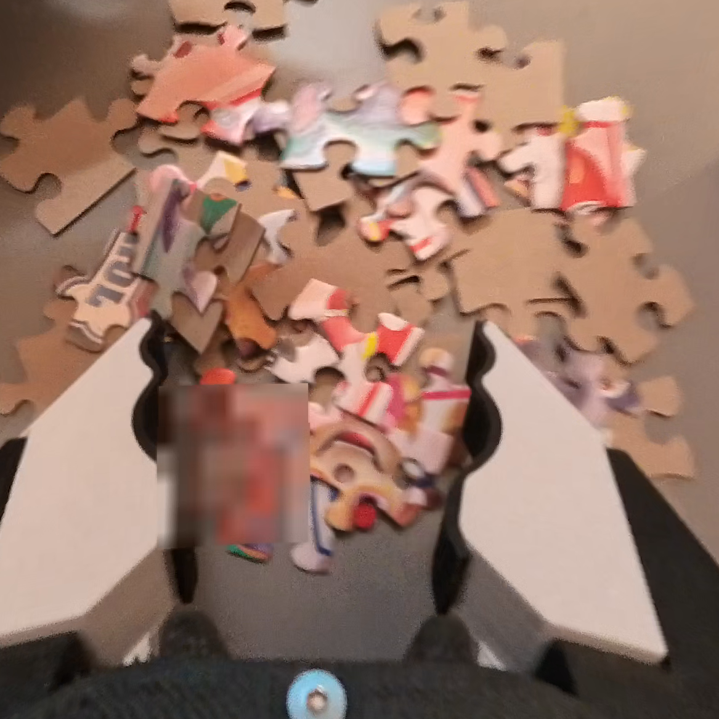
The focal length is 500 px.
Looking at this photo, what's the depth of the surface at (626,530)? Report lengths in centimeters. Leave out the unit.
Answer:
7.6
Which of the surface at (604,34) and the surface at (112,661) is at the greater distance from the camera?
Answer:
surface at (604,34)
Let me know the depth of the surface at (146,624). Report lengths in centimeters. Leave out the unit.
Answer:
6.6
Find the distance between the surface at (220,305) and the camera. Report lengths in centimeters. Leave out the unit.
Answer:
14.8
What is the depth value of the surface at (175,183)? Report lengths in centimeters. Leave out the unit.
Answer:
14.6
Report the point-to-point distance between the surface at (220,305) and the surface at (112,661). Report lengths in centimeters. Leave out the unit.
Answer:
10.3
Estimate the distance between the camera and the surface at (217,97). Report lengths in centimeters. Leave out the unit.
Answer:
16.9
